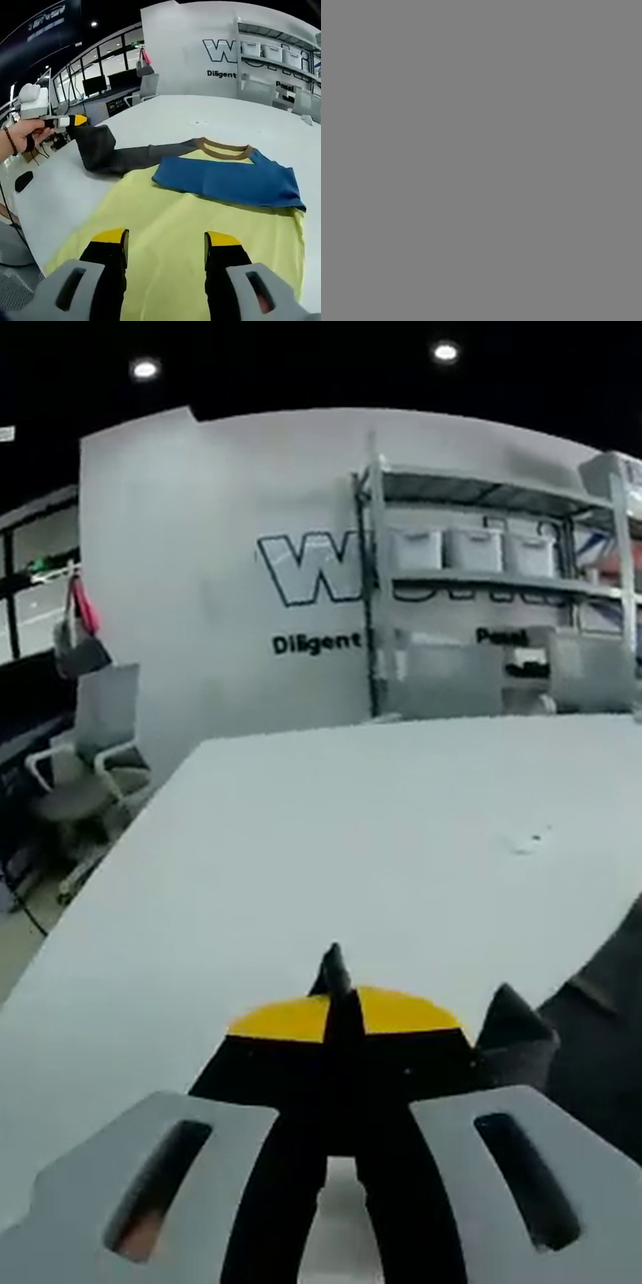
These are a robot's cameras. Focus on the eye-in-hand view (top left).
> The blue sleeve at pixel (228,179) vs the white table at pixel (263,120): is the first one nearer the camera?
yes
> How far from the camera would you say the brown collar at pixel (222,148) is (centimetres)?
32.2 centimetres
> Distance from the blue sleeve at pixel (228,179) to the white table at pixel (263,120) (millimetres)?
469 millimetres
